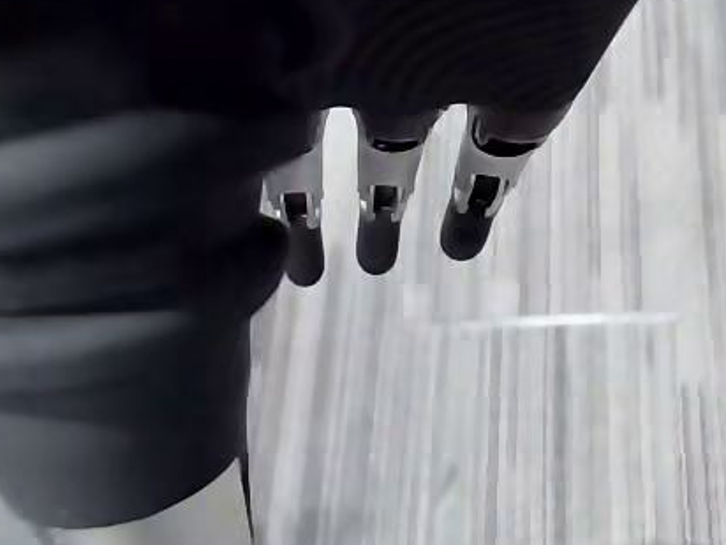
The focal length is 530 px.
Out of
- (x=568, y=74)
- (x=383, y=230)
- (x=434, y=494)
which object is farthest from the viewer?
(x=434, y=494)

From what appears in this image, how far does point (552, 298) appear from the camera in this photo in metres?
0.675

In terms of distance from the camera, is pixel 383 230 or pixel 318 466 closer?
pixel 383 230

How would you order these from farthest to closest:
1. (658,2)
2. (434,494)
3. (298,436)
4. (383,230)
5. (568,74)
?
(658,2) > (298,436) > (434,494) > (383,230) > (568,74)

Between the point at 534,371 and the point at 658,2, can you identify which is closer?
the point at 534,371

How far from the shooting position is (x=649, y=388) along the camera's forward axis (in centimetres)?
60.0

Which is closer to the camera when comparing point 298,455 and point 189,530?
point 189,530

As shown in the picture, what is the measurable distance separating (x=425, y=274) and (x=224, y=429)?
0.686 meters

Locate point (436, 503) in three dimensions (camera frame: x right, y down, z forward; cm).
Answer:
(8.6, 27.4, 61.1)

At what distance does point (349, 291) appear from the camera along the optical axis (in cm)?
76.8

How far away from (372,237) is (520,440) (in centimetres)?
50.3

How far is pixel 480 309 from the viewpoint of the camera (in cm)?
69.7

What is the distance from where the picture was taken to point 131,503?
0.058 m

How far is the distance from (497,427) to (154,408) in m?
0.626

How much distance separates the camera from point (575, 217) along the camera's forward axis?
71.0 centimetres

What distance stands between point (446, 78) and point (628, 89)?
2.588 feet

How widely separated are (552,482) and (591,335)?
0.180m

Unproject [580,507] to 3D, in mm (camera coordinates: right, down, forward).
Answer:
(239, 258, 567)

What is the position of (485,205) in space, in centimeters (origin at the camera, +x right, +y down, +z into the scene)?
(3.7, -2.0, 16.5)

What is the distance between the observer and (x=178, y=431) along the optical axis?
0.058 m

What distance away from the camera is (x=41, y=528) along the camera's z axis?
59 mm

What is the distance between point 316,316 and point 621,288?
0.400 meters

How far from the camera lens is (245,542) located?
72mm
